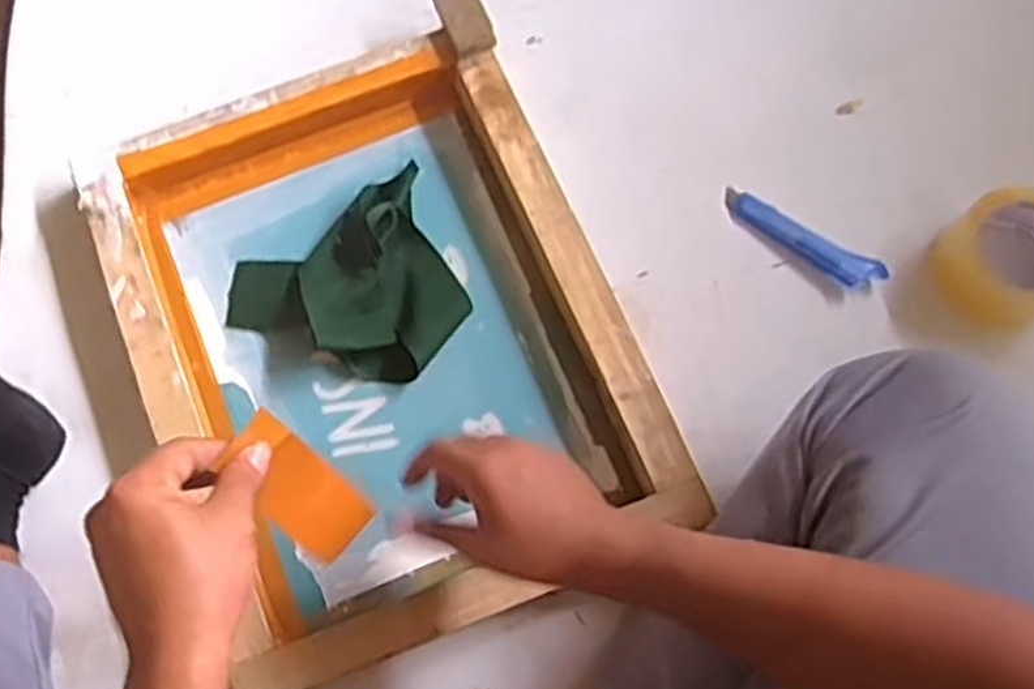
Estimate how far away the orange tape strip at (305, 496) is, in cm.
52.5
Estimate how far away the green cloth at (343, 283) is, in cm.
74.6
